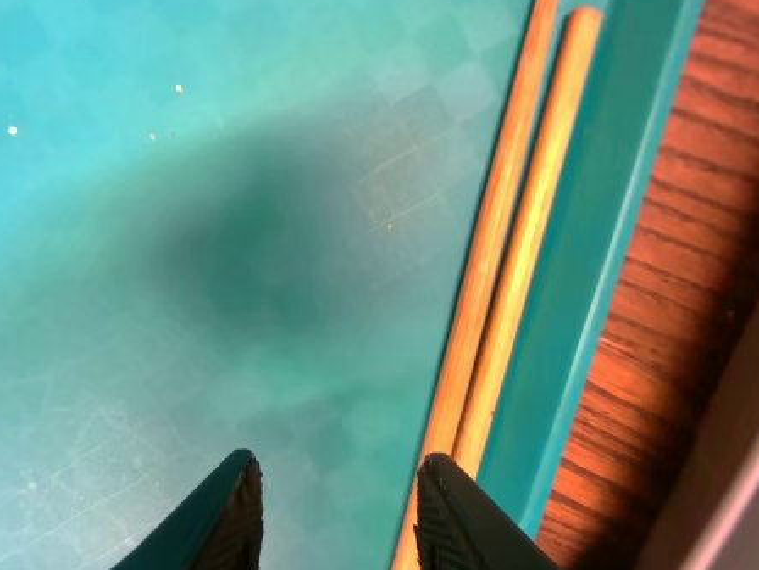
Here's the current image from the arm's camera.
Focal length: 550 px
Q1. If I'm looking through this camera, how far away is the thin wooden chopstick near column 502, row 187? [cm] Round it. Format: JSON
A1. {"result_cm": 14}

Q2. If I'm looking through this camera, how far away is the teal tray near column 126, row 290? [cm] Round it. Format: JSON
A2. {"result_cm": 14}

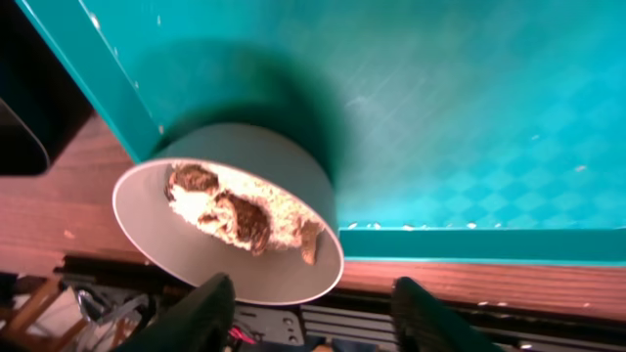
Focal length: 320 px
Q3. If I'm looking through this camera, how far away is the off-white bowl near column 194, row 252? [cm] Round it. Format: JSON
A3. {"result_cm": 19}

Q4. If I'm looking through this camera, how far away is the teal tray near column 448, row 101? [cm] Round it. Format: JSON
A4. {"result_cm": 13}

